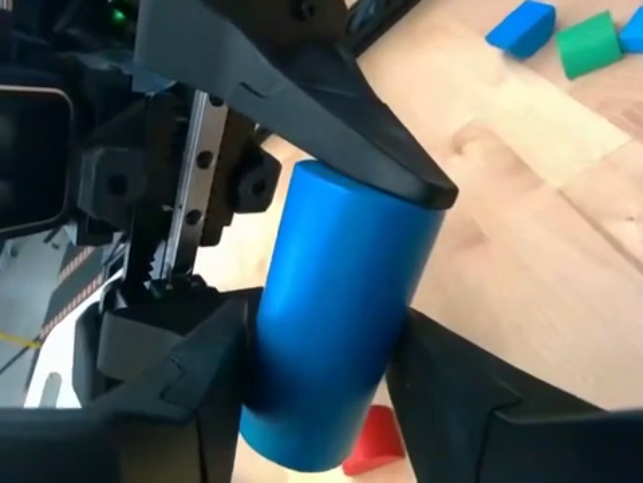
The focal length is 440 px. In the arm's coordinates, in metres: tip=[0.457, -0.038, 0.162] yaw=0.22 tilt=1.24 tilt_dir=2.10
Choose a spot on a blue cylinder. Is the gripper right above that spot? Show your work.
Blue cylinder: at (355, 235)
Spot straight below the gripper: (539, 475)
Offset right in the picture ≈ 0.029 m (measured parallel to the ground, though from here the point appears left of the landing spot)
Offset up in the picture ≈ -0.008 m (measured parallel to the ground, though from here the point appears above the landing spot)
Picture right, in the arm's axes = (cos(yaw), sin(yaw)) = (cos(0.22), sin(0.22)) = (0.976, 0.218)
Picture up, in the arm's axes = (-sin(yaw), cos(yaw)) = (-0.218, 0.976)
Move = offset right × picture right + offset up × picture up = 0.029 × (0.976, 0.218) + (-0.008) × (-0.218, 0.976) = (0.030, -0.001) m
Goal = tip + move = (0.457, -0.038) + (0.030, -0.001) = (0.487, -0.039) m
Length of the move = √(0.030² + (-0.001)²) = 0.030 m
Lined up (within 0.02 m)? 0.030 ≥ 0.02, so no
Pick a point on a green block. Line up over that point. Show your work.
Green block: at (588, 42)
Spot straight below the gripper: (539, 475)
Offset right in the picture ≈ 0.131 m
Offset up in the picture ≈ 0.221 m
Picture right, in the arm's axes = (cos(yaw), sin(yaw)) = (cos(0.22), sin(0.22)) = (0.976, 0.218)
Picture up, in the arm's axes = (-sin(yaw), cos(yaw)) = (-0.218, 0.976)
Move = offset right × picture right + offset up × picture up = 0.131 × (0.976, 0.218) + 0.221 × (-0.218, 0.976) = (0.080, 0.244) m
Goal = tip + move = (0.457, -0.038) + (0.080, 0.244) = (0.537, 0.206) m
Length of the move = √(0.080² + 0.244²) = 0.257 m
Lined up to begin with (within 0.02 m)? 0.257 ≥ 0.02, so no
